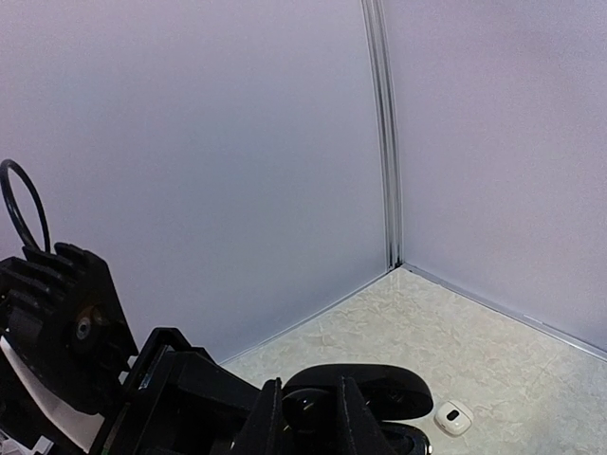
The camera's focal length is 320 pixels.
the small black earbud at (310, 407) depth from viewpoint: 3.6 in
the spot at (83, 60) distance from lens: 13.5 in
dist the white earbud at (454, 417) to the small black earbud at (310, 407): 15.5 in
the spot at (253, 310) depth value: 24.5 in
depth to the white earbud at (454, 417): 14.1 in
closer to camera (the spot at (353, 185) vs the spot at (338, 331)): the spot at (338, 331)
